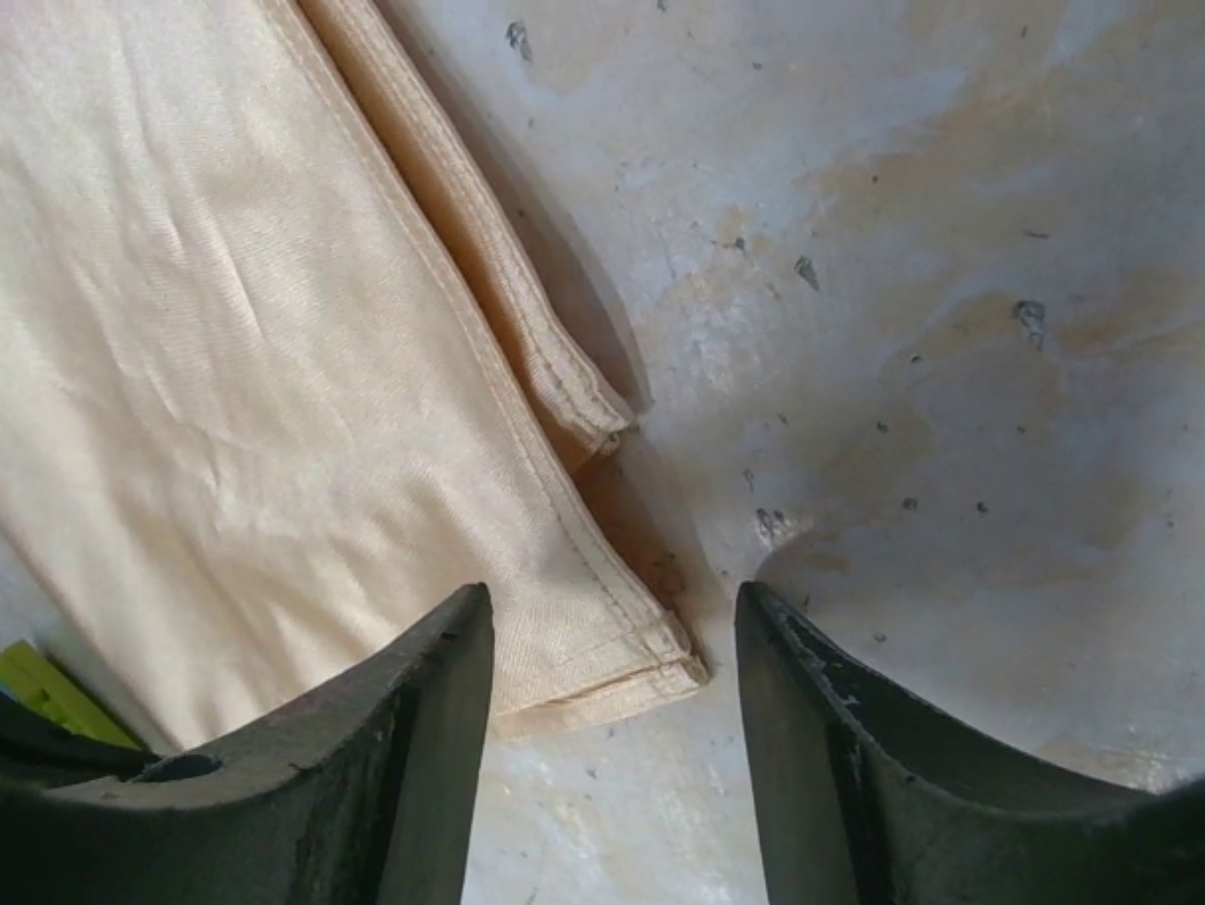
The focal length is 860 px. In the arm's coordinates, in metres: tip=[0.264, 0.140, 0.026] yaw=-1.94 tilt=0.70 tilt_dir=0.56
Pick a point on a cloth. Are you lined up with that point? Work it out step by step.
Cloth: pixel (151, 278)
Spot straight below the gripper: (658, 563)
Offset right in the image ≈ -0.140 m
Offset up in the image ≈ 0.035 m
Image right, in the arm's axes = (cos(yaw), sin(yaw)) = (cos(-1.94), sin(-1.94)) = (-0.361, -0.933)
Image up, in the arm's axes = (-sin(yaw), cos(yaw)) = (0.933, -0.361)
Move = offset right × image right + offset up × image up = -0.140 × (-0.361, -0.933) + 0.035 × (0.933, -0.361) = (0.083, 0.118) m
Goal = tip + move = (0.264, 0.140) + (0.083, 0.118) = (0.347, 0.258) m
Length of the move = √(0.083² + 0.118²) = 0.144 m
Lined up (within 0.02 m)? 0.144 ≥ 0.02, so no
